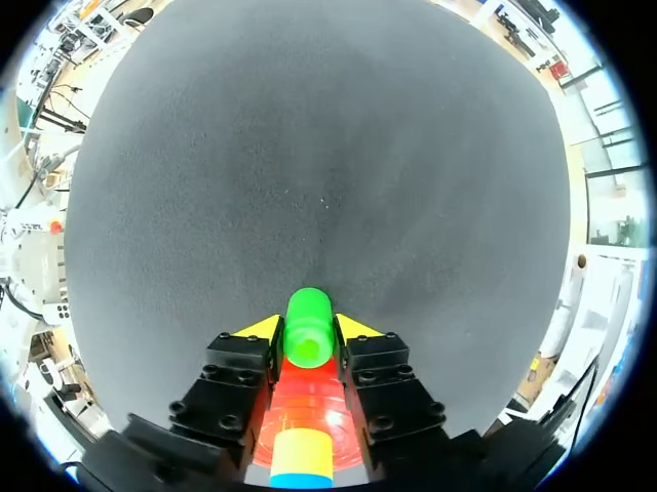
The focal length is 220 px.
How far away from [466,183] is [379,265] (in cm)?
9.5

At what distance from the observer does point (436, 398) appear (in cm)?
14.4

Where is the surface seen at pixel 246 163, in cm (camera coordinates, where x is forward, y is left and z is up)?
(13.3, 4.6, 5.0)

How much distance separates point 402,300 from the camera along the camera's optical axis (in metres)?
0.138

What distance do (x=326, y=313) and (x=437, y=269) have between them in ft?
0.295

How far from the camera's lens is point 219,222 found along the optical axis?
0.135 meters

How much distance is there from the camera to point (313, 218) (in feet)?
0.442

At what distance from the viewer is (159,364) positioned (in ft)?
0.469

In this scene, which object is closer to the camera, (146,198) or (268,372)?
(268,372)

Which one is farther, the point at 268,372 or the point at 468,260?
the point at 468,260

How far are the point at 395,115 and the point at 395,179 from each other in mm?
50

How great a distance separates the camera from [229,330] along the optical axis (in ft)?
0.457

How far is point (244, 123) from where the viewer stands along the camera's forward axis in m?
0.131

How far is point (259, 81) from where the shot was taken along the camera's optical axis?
12.8 cm

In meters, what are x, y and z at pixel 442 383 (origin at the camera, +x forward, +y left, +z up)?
(0.143, -0.119, -0.135)

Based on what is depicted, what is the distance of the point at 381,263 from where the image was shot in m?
0.136

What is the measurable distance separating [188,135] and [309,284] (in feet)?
0.468

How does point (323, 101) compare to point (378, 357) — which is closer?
point (378, 357)

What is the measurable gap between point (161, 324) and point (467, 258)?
0.831 ft

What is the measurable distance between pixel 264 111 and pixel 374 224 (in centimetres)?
10.9

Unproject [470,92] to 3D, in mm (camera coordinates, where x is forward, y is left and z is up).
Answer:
(127, -144, 137)
